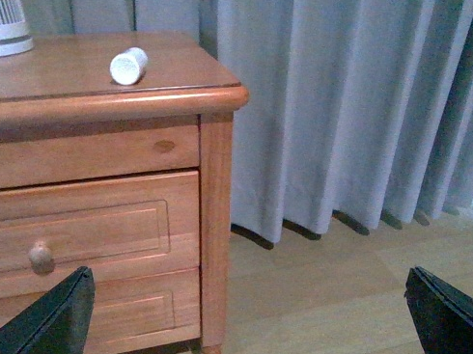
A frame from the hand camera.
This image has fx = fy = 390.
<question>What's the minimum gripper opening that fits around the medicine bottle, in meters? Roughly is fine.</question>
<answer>Roughly 0.03m.</answer>
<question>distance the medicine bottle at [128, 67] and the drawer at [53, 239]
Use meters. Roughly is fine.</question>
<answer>About 0.22m apart.</answer>
